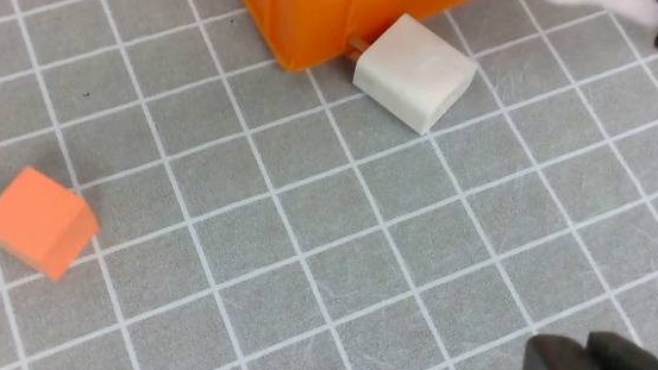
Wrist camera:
Tell me how wide the orange cube at (42, 223) is. A rough figure will do.
Answer:
approximately 0.05 m
I want to know how far the orange cube at (42, 223) is from the camera. A rough figure will do.
Answer:
approximately 0.34 m
